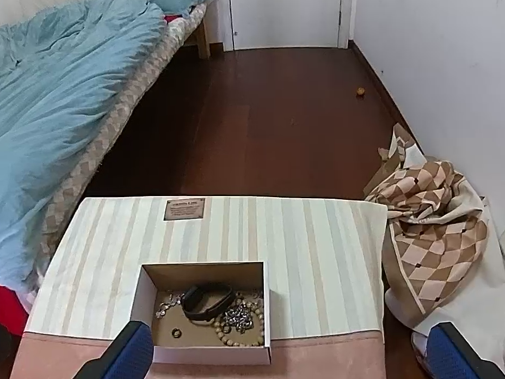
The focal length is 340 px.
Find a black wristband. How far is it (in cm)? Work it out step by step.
Pixel: (193, 297)
Edges: (180, 302), (232, 302)
Size in the image = 232 - 180 = 52 px
True size ~ 7.3 cm
Distance = focal length * true size / size in the image = 340 * 7.3 / 52 = 47.7 cm
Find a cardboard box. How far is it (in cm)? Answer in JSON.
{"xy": [169, 349], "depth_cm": 36.2}
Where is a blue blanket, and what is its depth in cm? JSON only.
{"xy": [24, 101], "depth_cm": 68.5}
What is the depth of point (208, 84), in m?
1.88
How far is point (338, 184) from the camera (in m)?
1.30
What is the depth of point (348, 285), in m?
0.49
